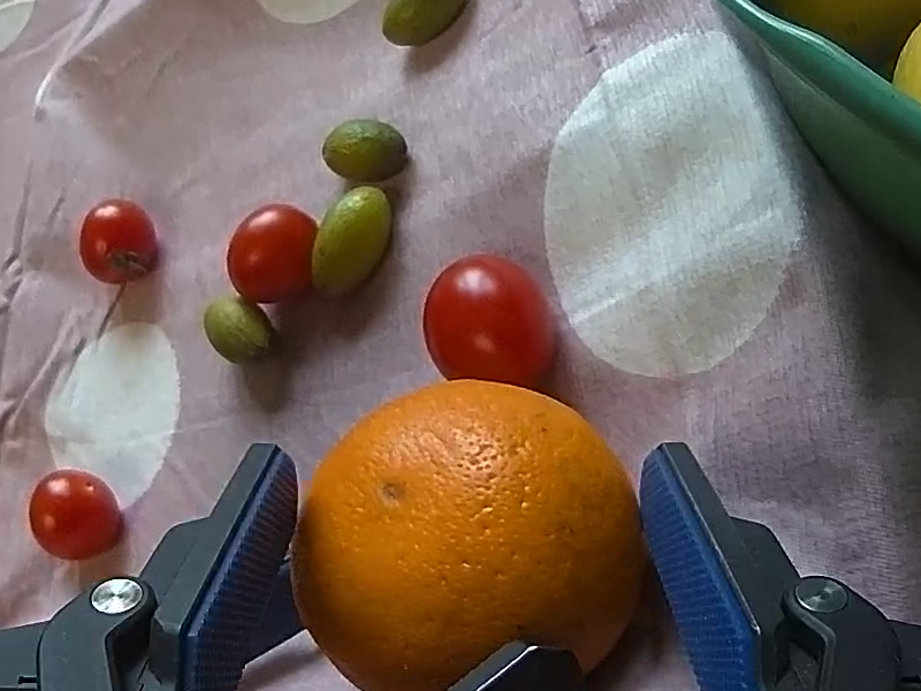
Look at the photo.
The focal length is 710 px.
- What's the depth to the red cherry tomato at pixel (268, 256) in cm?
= 19.1
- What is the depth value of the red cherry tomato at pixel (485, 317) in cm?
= 14.6
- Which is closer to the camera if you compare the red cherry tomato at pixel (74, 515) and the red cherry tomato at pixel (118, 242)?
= red cherry tomato at pixel (74, 515)
